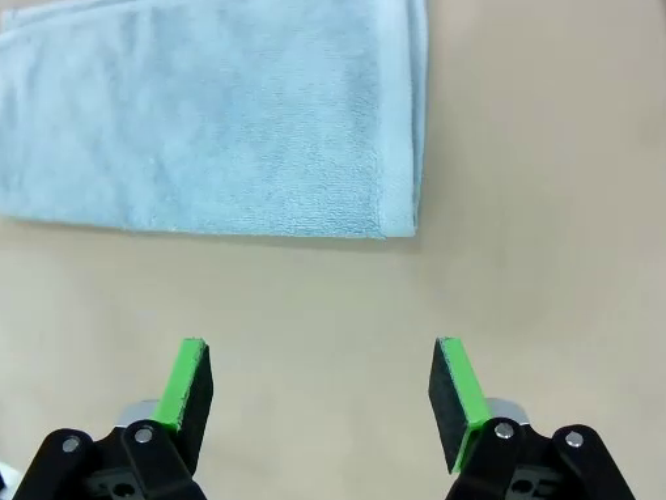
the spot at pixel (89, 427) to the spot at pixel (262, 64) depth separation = 4.5in
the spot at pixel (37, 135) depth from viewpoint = 12.8in
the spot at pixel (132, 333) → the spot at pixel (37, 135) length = 7.1in
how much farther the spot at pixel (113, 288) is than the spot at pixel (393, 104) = 2.9in
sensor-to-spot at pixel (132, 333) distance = 13.9in
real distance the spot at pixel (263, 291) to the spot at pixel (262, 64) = 5.9in
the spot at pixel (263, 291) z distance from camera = 12.7in
